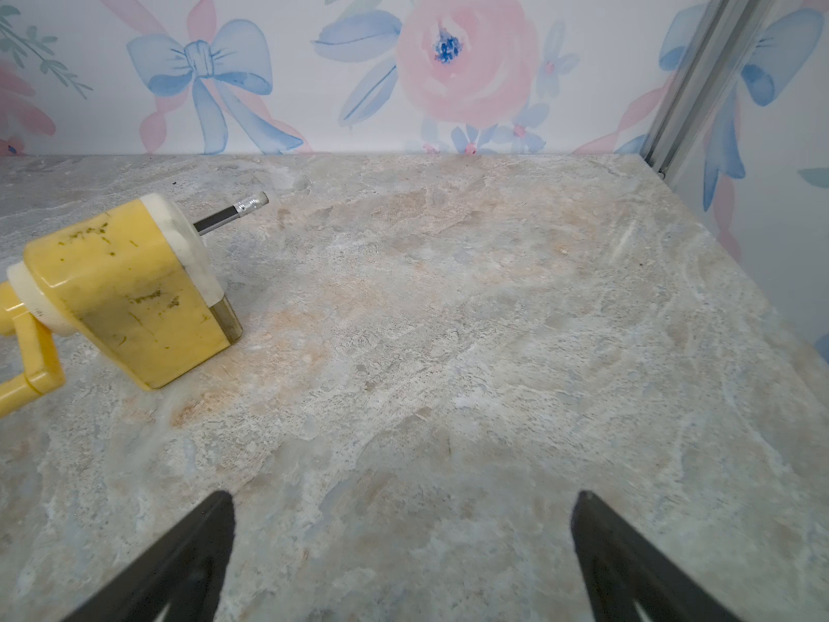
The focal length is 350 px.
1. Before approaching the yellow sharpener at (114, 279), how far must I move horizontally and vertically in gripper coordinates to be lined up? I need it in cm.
13.2cm to the left; 3.0cm up
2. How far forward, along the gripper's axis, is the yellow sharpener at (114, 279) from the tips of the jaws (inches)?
3.2in
